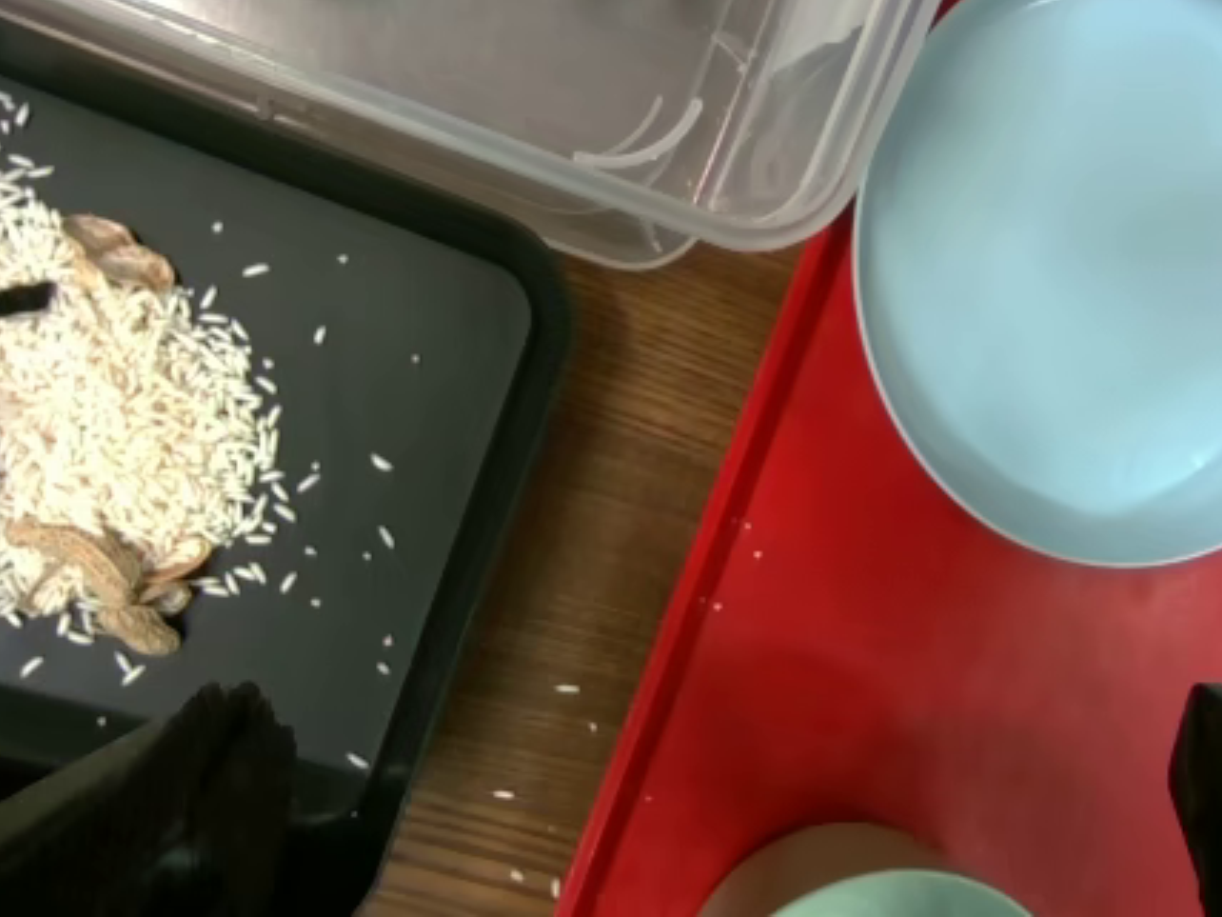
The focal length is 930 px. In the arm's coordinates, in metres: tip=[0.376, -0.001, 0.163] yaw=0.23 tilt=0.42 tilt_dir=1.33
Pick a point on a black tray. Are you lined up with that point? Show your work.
Black tray: at (449, 292)
Where the gripper would land: (608, 473)
Gap right in the image ≈ -0.044 m
Gap up in the image ≈ 0.050 m
Image right, in the arm's axes = (cos(yaw), sin(yaw)) = (cos(0.23), sin(0.23)) = (0.974, 0.228)
Image up, in the arm's axes = (-sin(yaw), cos(yaw)) = (-0.228, 0.974)
Move = gap right × image right + gap up × image up = -0.044 × (0.974, 0.228) + 0.050 × (-0.228, 0.974) = (-0.054, 0.039) m
New position = tip + move = (0.376, -0.001) + (-0.054, 0.039) = (0.322, 0.038) m
Distance to move = √((-0.054)² + 0.039²) = 0.067 m
Lined up (within 0.02 m)? 0.067 ≥ 0.02, so no
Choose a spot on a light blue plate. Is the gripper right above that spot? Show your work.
Light blue plate: at (1140, 192)
Where the gripper would land: (608, 473)
Gap right in the image ≈ 0.162 m
Gap up in the image ≈ 0.084 m
Image right, in the arm's axes = (cos(yaw), sin(yaw)) = (cos(0.23), sin(0.23)) = (0.974, 0.228)
Image up, in the arm's axes = (-sin(yaw), cos(yaw)) = (-0.228, 0.974)
Move = gap right × image right + gap up × image up = 0.162 × (0.974, 0.228) + 0.084 × (-0.228, 0.974) = (0.139, 0.119) m
New position = tip + move = (0.376, -0.001) + (0.139, 0.119) = (0.515, 0.118) m
Distance to move = √(0.139² + 0.119²) = 0.183 m
Lined up (within 0.02 m)? 0.183 ≥ 0.02, so no
